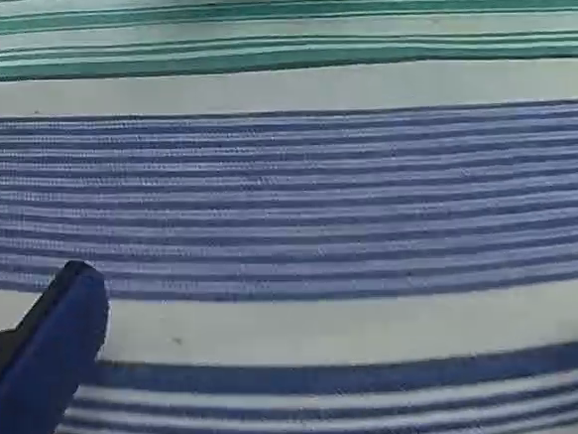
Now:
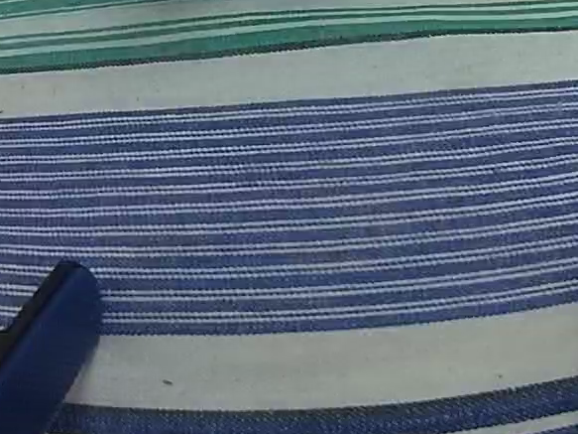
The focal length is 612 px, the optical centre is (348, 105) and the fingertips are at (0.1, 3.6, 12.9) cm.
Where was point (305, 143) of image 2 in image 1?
[305, 146]
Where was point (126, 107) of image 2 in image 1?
[148, 112]
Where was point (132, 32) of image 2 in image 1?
[155, 48]
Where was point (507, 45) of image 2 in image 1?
[483, 70]
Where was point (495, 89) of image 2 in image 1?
[471, 107]
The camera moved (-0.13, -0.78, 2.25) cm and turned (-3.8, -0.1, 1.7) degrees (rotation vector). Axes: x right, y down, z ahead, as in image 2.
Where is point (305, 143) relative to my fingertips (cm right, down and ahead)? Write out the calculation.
Same point in image 1: (305, 146)
Lens distortion: small
Without the rotation = (305, 146) rotated by (3.8, 0.1, -1.7) degrees = (307, 107)
Disparity in y = 107 - 143 = -36 px
Pixels from centre = 107 - 105 = 2 px
Depth = (focal length * move down - pixels from centre * move ahead) / disparity = (612 * (-0.78) - 2 * 2.25) / (-36) = (-477.36 - 4.5) / (-36) = -481.86 / (-36) = 13.4 cm
Right of the camera = (x - centre x) * depth / focal length = (305 - 348) * 13.4 / 612 = -0.9 cm
Down from the camera = (y - centre y) * depth / focal length = (143 - 105) * 13.4 / 612 = 0.8 cm
From the fingertips = (right, down, depth) - fingertips = (-0.9, 0.8, 13.4) - (0.1, 3.6, 12.9) = (-1.0, -2.8, 0.5) cm
Would closing now pinch that exact spot? no
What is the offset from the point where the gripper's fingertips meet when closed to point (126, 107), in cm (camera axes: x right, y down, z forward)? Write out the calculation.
Same point in image 1: (148, 112)
Lens distortion: small
Without the rotation = (148, 112) rotated by (3.8, 0.1, -1.7) degrees = (149, 77)
Disparity in y = 77 - 107 = -30 px
Pixels from centre = 77 - 105 = -28 px
Depth = (focal length * move down - pixels from centre * move ahead) / disparity = (612 * (-0.78) - (-28) * 2.25) / (-30) = (-477.36 - (-63)) / (-30) = -414.36 / (-30) = 13.8 cm
Right of the camera ≈ -5.3 cm
Down from the camera ≈ 0.1 cm
From the fingertips = (right, down, depth) - fingertips = (-5.3, 0.1, 13.8) - (0.1, 3.6, 12.9) = (-5.4, -3.5, 0.9) cm
Would closing now pinch that exact spot? no
